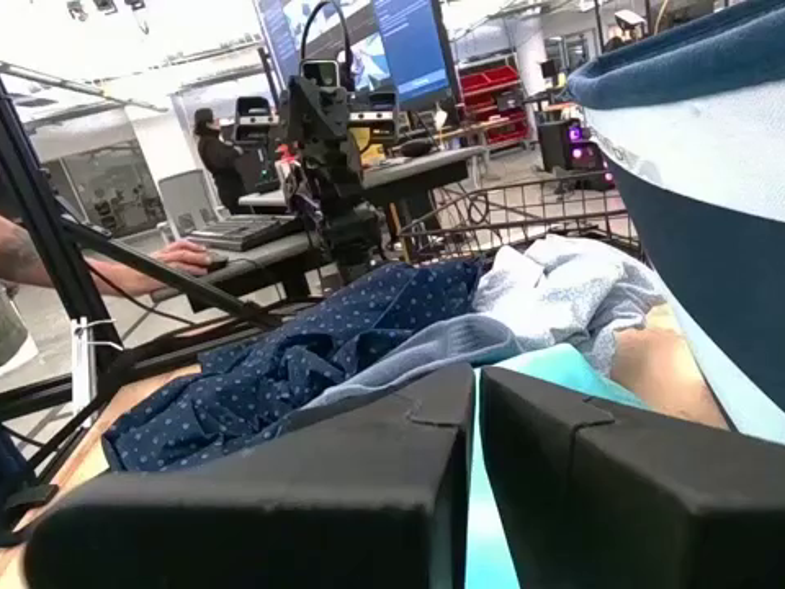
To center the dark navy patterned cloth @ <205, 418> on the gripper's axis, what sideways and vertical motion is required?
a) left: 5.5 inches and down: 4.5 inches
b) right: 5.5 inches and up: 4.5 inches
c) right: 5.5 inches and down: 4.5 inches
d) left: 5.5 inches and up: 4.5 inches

a

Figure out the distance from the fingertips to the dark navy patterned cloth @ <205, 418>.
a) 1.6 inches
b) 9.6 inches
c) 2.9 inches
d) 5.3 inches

b

